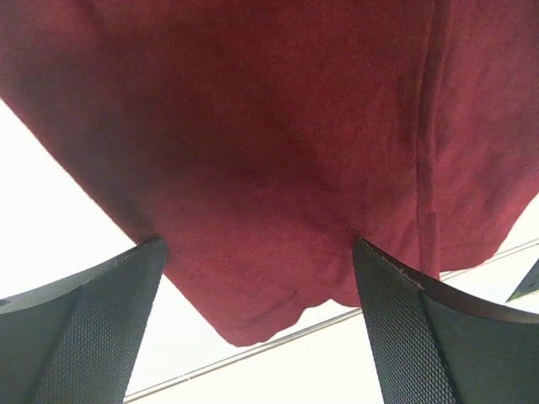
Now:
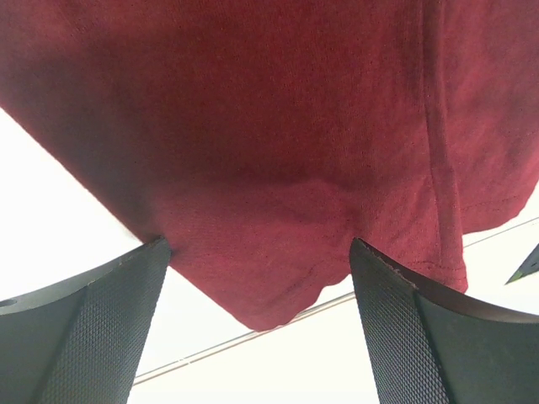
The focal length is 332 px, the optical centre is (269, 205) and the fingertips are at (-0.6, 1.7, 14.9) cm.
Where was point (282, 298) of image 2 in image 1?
[266, 316]
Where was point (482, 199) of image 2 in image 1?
[460, 240]
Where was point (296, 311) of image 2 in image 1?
[277, 330]
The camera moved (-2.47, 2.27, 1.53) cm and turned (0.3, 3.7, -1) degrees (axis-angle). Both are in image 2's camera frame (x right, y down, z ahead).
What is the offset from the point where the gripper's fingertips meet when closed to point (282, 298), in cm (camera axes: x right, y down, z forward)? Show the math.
In image 1: (266, 316)
Lens distortion: small
Without the rotation = (266, 316) rotated by (-0.3, -3.7, 1) degrees = (243, 318)
Disparity in x = 243 - 282 = -39 px
Pixels from centre = 243 - 269 = -26 px
Depth = (focal length * move right - pixels from centre * move ahead) / disparity = (332 * (-2.47) - (-26) * 1.53) / (-39) = (-820.04 - (-39.78)) / (-39) = -780.26 / (-39) = 20.0 cm
Right of the camera = (x - centre x) * depth / focal length = (282 - 269) * 20.0 / 332 = 0.8 cm
Down from the camera = (y - centre y) * depth / focal length = (298 - 205) * 20.0 / 332 = 5.6 cm
From the fingertips = (right, down, depth) - fingertips = (0.8, 5.6, 20.0) - (-0.6, 1.7, 14.9) = (1.4, 3.9, 5.1) cm
Between the fingers? no
